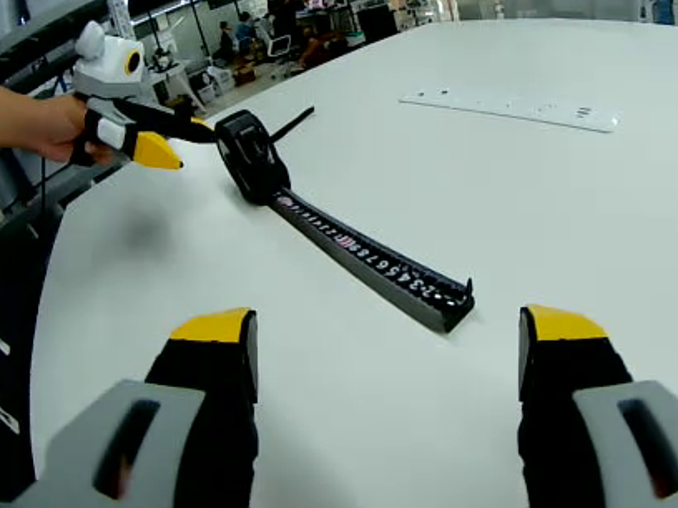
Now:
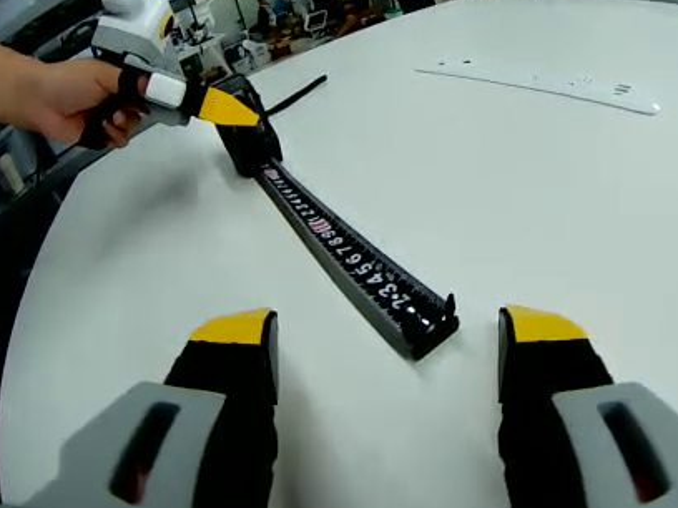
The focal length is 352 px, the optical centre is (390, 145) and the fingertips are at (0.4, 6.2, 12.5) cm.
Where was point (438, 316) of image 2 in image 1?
[461, 297]
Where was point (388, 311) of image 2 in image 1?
[421, 299]
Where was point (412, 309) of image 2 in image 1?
[439, 296]
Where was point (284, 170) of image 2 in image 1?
[297, 196]
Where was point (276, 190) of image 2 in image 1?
[295, 214]
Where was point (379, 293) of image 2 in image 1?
[410, 287]
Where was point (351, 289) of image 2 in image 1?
[387, 288]
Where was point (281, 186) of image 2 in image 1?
[299, 211]
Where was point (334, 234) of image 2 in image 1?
[360, 247]
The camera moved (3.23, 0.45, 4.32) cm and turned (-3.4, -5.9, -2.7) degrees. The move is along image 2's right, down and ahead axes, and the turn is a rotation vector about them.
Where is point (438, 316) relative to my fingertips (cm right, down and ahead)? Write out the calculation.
Match in image 1: (461, 297)
Lens distortion: noticeable, but triangulation still works here
Without the rotation = (461, 297) rotated by (3.4, 5.9, 2.7) degrees = (491, 280)
Shift in x = 491 - 438 = 53 px
Pixels from centre = 491 - 390 = 101 px
Depth = (focal length × move right - pixels from centre × move ahead) / shift = (352 × 3.23 - 101 × 4.32) / 53 = (1136.96 - 436.32) / 53 = 700.64 / 53 = 13.2 cm
Right of the camera ≈ 2.0 cm
Down from the camera ≈ 7.0 cm
Offset = (right, down, depth) - fingertips = (2.0, 7.0, 13.2) - (0.4, 6.2, 12.5) = (1.6, 0.8, 0.7) cm
Would closing now pinch that exact spot? maybe
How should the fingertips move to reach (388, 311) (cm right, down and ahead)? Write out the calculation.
Match in image 1: (421, 299)
Lens distortion: small
Without the rotation = (421, 299) rotated by (3.4, 5.9, 2.7) degrees = (450, 279)
Shift in x = 450 - 388 = 62 px
Pixels from centre = 450 - 390 = 60 px
Depth = (focal length × move right - pixels from centre × move ahead) / shift = (352 × 3.23 - 60 × 4.32) / 62 = (1136.96 - 259.2) / 62 = 877.76 / 62 = 14.2 cm
Right of the camera ≈ -0.1 cm
Down from the camera ≈ 7.2 cm
Offset = (right, down, depth) - fingertips = (-0.1, 7.2, 14.2) - (0.4, 6.2, 12.5) = (-0.5, 1.0, 1.7) cm
Would closing now pinch that exact spot? no
